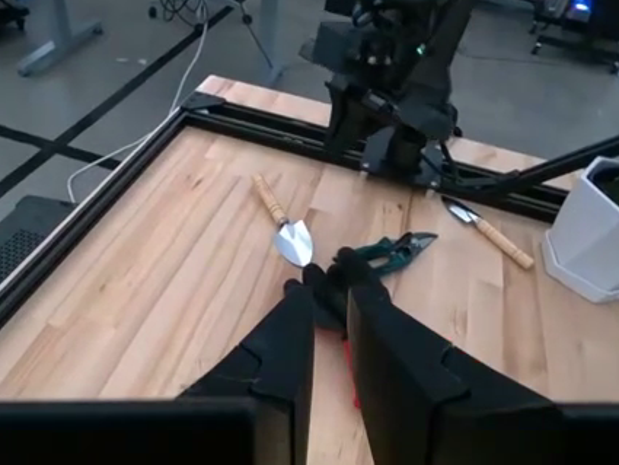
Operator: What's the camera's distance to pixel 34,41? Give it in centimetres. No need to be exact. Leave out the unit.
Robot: 274
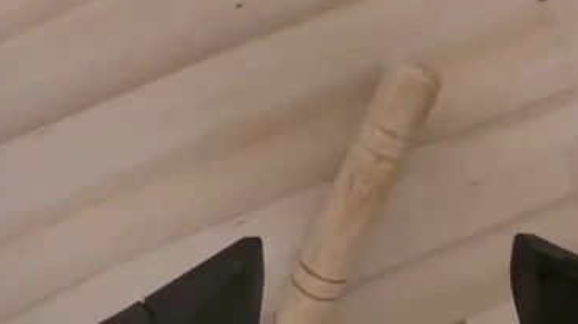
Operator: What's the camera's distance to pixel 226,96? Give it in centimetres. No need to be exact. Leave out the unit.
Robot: 17
